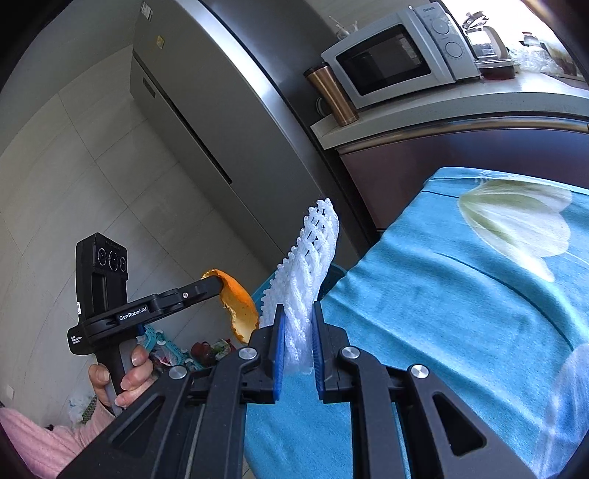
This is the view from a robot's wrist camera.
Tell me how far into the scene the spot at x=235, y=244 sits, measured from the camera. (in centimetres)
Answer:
About 145.8 centimetres
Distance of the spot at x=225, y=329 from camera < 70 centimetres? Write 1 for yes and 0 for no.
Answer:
0
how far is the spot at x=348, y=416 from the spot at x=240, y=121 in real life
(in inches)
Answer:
About 29.3 inches
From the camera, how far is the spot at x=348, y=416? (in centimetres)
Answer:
About 13.3 centimetres
